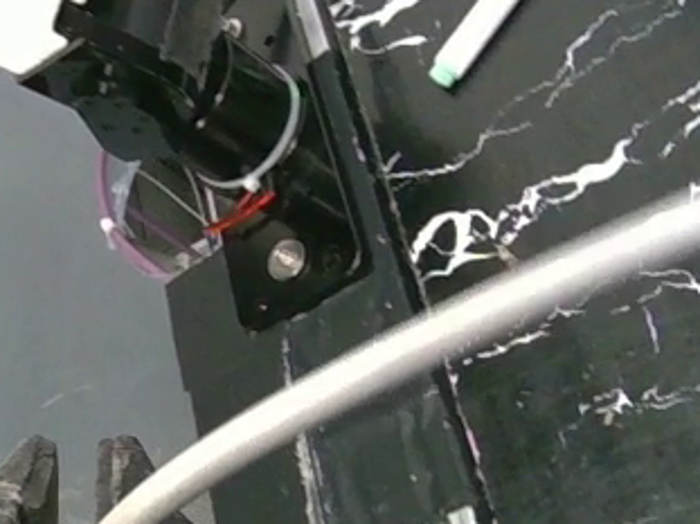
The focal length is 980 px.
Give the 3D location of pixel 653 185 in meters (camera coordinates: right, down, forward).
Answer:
(0.104, -0.026, 0.380)

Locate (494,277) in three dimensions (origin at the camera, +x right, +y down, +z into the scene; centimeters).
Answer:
(5.3, 0.7, 40.1)

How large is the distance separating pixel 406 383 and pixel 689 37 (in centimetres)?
16.2

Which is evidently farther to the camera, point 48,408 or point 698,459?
point 48,408

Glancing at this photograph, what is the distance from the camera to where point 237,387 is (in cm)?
45.3

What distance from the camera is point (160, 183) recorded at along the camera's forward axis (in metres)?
0.54

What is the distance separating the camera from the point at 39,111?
640 mm

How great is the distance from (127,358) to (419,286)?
17.2 centimetres

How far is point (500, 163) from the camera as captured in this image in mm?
419

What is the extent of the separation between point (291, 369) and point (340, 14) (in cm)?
18.0

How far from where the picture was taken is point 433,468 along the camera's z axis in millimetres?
387

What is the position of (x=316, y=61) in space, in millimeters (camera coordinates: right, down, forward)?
(-19, -99, 503)

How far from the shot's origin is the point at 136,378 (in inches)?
19.53

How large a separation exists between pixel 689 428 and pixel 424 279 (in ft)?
0.39

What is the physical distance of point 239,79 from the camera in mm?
438

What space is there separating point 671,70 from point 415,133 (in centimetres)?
10.4

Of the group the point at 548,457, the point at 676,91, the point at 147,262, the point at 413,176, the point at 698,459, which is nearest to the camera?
the point at 698,459

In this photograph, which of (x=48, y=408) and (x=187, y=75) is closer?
(x=187, y=75)

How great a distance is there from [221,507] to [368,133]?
0.18 m

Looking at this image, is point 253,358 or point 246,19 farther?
point 246,19

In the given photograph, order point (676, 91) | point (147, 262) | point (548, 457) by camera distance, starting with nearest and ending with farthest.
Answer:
point (548, 457)
point (676, 91)
point (147, 262)

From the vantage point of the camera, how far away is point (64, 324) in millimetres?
548

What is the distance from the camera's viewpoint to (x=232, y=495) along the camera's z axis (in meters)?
0.43
